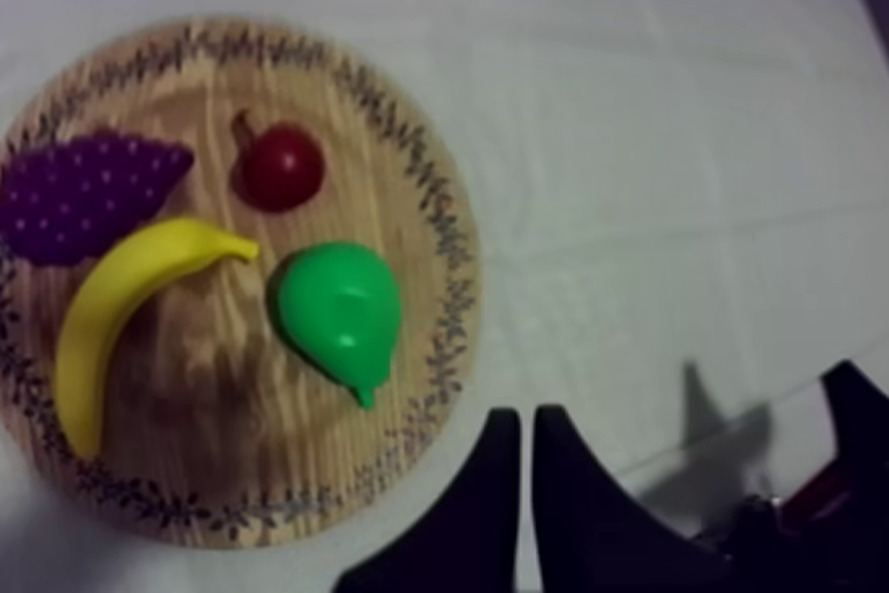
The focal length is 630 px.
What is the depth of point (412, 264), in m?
0.40
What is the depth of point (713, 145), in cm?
58.2
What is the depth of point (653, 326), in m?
0.51
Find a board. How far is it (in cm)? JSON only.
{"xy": [457, 315], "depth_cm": 40.4}
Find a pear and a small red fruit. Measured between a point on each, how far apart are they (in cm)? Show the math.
Pear: at (340, 313), depth ≈ 31.8 cm
Small red fruit: at (282, 167), depth ≈ 32.5 cm
Difference in the image plane ≈ 8.9 cm
Depth difference = 32.5 - 31.8 = 0.7 cm
Straight-line distance = sqrt(difference in the image plane^2 + depth difference^2) = sqrt(8.9^2 + 0.7^2) = 8.9 cm
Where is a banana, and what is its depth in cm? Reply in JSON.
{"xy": [112, 326], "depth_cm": 27.5}
